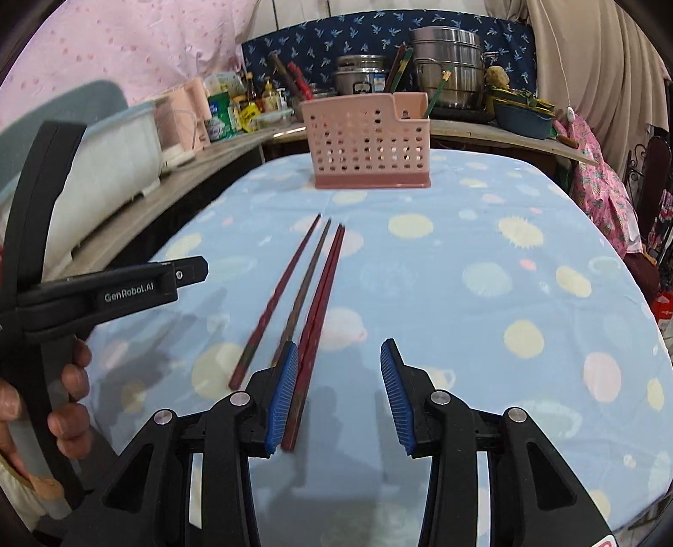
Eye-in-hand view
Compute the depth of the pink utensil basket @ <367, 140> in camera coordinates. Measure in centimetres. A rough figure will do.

around 35 cm

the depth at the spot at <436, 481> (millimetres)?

around 45 mm

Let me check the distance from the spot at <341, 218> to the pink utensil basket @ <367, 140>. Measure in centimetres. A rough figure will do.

around 13 cm

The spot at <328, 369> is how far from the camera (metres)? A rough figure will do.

around 0.17 m

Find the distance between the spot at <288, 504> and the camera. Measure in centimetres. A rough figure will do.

around 10 cm

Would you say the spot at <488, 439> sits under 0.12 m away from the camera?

yes

